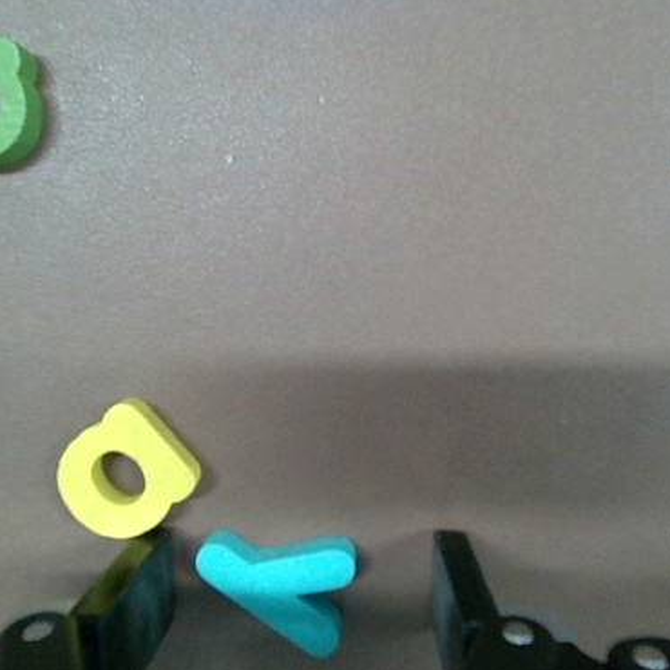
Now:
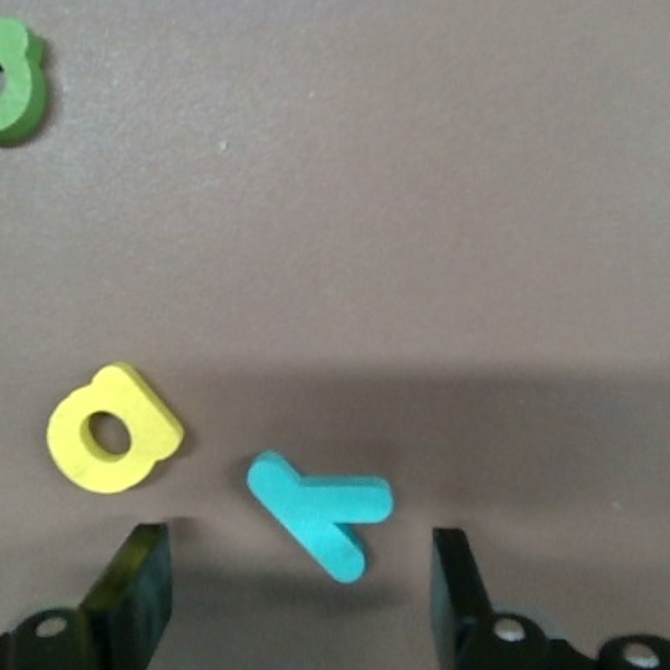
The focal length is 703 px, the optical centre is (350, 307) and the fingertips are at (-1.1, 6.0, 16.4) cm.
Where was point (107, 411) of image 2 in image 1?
[120, 452]
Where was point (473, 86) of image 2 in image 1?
[497, 79]
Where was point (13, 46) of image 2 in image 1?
[5, 66]
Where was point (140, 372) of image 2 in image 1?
[153, 407]
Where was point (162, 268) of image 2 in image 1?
[170, 292]
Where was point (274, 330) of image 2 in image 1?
[292, 352]
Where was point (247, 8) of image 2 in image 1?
[249, 11]
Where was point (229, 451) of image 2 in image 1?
[249, 486]
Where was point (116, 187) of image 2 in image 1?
[120, 208]
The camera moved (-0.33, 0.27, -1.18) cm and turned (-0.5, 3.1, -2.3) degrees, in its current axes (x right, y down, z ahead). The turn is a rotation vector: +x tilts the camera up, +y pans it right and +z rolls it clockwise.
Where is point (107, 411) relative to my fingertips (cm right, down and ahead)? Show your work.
In image 1: (120, 452)
Lens distortion: small
Without the rotation = (120, 452) rotated by (0.5, -3.1, 2.3) degrees = (72, 438)
Parallax in x = 72 − 107 = -35 px
Pixels from centre = 72 − 350 = -278 px
Depth = (focal length × move right − pixels from centre × move ahead) / parallax = (703 × (-0.33) − (-278) × (-1.18)) / (-35) = (-231.99 − 328.04) / (-35) = -560.03 / (-35) = 16.0 cm
Right of the camera = (x − centre x) × depth / focal length = (107 − 350) × 16.0 / 703 = -5.5 cm
Down from the camera = (y − centre y) × depth / focal length = (411 − 307) × 16.0 / 703 = 2.4 cm
From the fingertips = (right, down, depth) − fingertips = (-5.5, 2.4, 16.0) − (-1.1, 6.0, 16.4) = (-4.4, -3.6, -0.4) cm
Between the fingers? no
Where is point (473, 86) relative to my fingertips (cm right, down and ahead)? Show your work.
In image 1: (497, 79)
Lens distortion: small
Without the rotation = (497, 79) rotated by (0.5, -3.1, 2.3) degrees = (467, 80)
Parallax in x = 467 − 473 = -6 px, too small to triangulate
Depth ≈ 16.0 cm
Right of the camera = (x − centre x) × depth / focal length = (473 − 350) × 16.0 / 703 = 2.8 cm
Down from the camera = (y − centre y) × depth / focal length = (86 − 307) × 16.0 / 703 = -5.0 cm
From the fingertips = (right, down, depth) − fingertips = (2.8, -5.0, 16.0) − (-1.1, 6.0, 16.4) = (3.9, -11.0, -0.4) cm
Between the fingers? no
